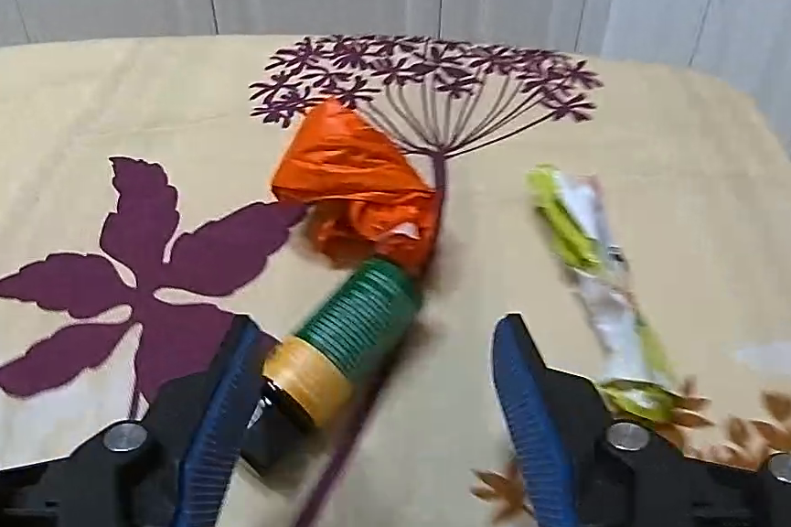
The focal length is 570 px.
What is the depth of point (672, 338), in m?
0.159
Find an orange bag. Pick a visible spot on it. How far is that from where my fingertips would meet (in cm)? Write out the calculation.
Where the fingertips would meet: pixel (384, 343), depth ≈ 12.9 cm
Orange bag: pixel (338, 166), depth ≈ 17.3 cm
Ahead = object depth - fingertip depth = 17.3 - 12.9 = 4.4 cm
Right of the fingertips ≈ -1.4 cm
Down from the fingertips ≈ -4.3 cm
Straight-line distance = sqrt(ahead^2 + right^2 + down^2) = sqrt(4.4^2 + (-1.4)^2 + (-4.3)^2) = 6.3 cm
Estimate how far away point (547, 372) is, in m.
0.096
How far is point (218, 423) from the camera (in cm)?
8.6
